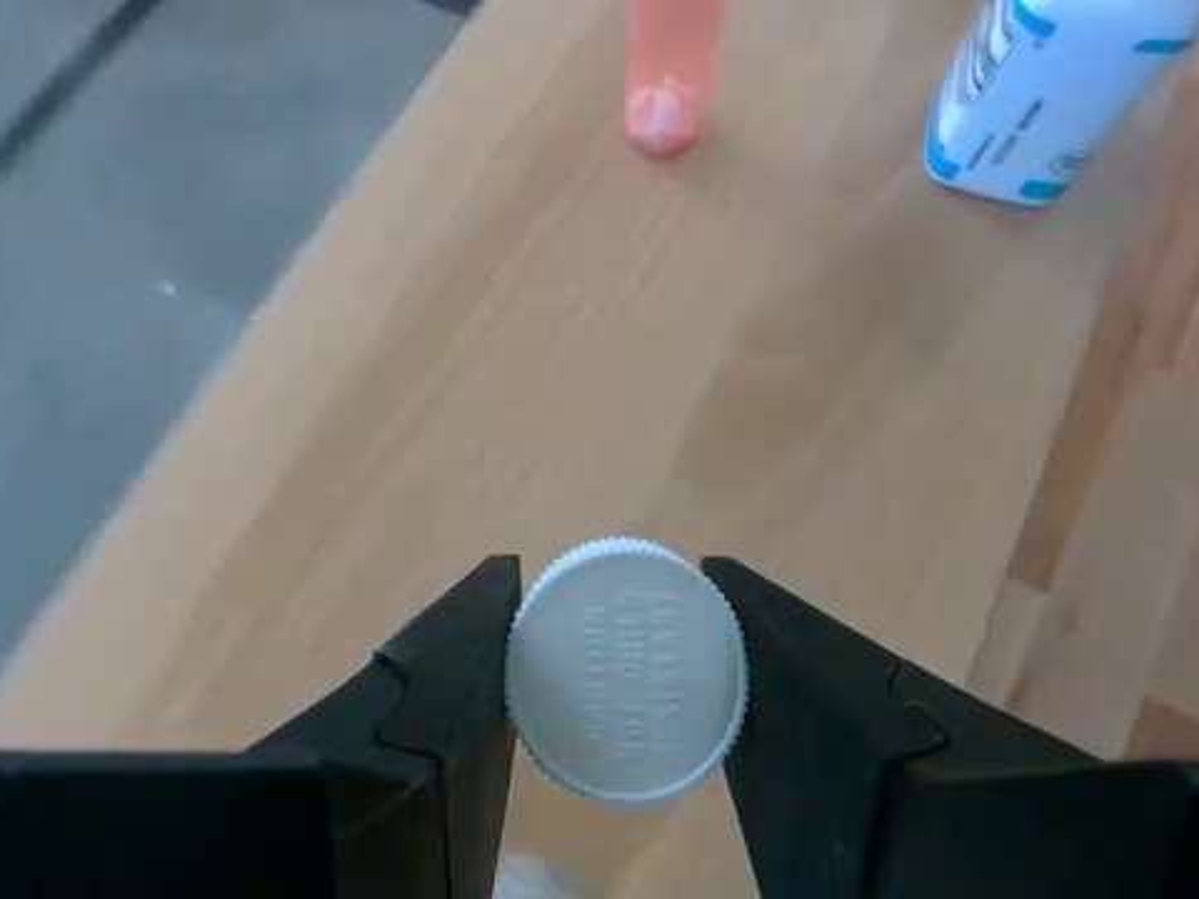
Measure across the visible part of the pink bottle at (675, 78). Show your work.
Real size ≈ 2.3 cm
Edge pixels: (624, 76), (711, 80)
Size in pixels = √((711 - 624)² + (80 - 76)²) = 87 px
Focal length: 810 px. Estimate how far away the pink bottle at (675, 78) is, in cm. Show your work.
Distance from the camera = focal length × real size / size in pixels = 810 × 2.3 / 87 = 21.4 cm
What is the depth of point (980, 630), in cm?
17.9
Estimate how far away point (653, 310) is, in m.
0.209
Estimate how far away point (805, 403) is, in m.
0.199
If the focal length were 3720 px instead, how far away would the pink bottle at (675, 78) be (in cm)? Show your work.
Distance from the camera = focal length × real size / size in pixels = 3720 × 2.3 / 87 = 98.3 cm
